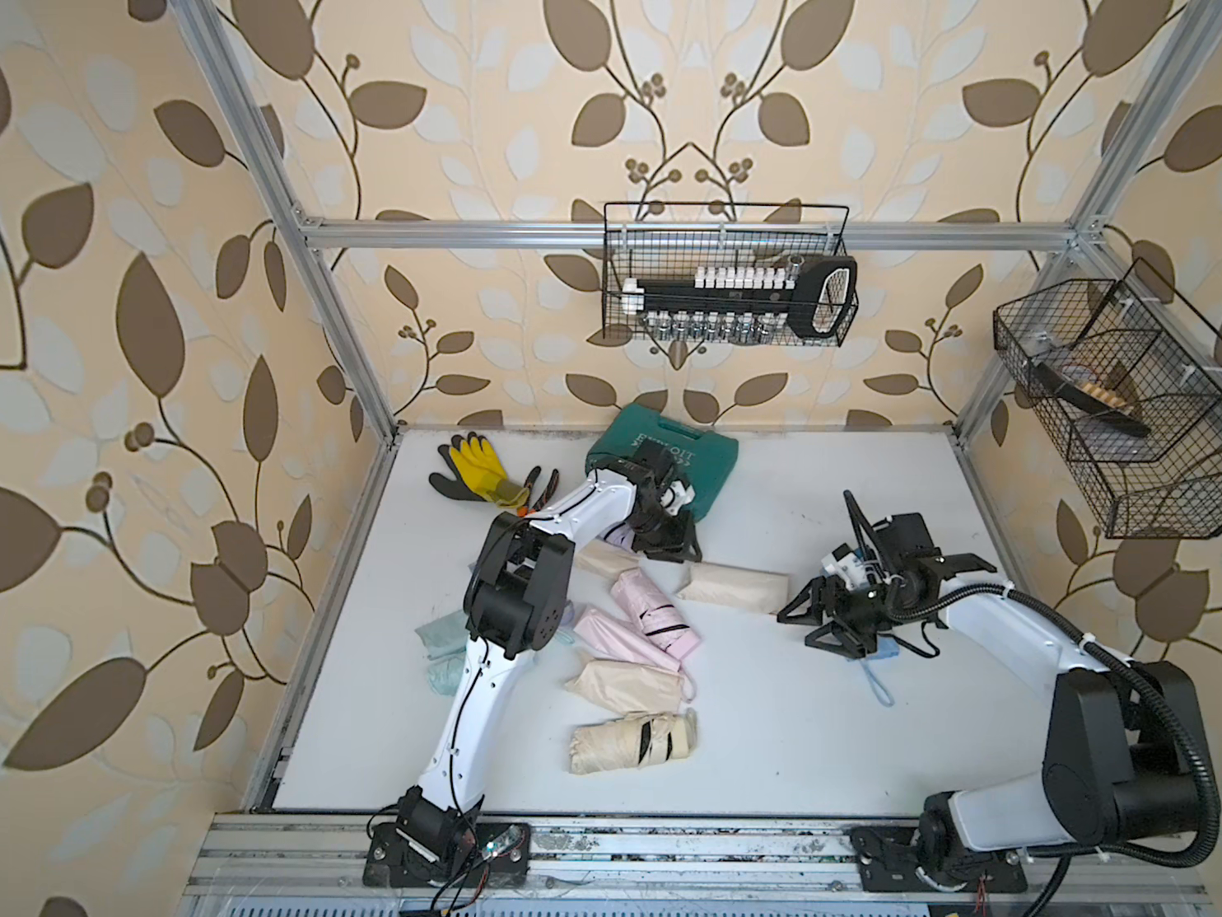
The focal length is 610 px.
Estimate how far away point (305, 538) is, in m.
1.002
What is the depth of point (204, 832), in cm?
77.3
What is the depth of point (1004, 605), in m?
0.569
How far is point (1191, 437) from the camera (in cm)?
71.8
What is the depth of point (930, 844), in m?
0.679
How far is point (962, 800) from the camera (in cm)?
64.5
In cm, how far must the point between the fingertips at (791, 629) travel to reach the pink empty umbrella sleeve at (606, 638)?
27.1
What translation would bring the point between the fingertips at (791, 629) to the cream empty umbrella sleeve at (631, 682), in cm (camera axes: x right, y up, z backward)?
-22.8, -8.2, -2.2
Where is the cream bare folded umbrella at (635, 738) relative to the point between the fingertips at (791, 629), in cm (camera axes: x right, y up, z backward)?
-22.2, -13.3, 5.1
